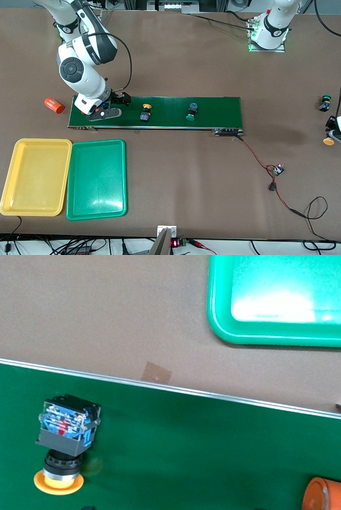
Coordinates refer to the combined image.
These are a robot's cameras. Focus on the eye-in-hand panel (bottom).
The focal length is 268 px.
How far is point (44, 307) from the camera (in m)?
0.288
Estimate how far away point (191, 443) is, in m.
0.223
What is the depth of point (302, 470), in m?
0.215
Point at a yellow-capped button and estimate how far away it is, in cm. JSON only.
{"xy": [67, 438], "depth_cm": 20.7}
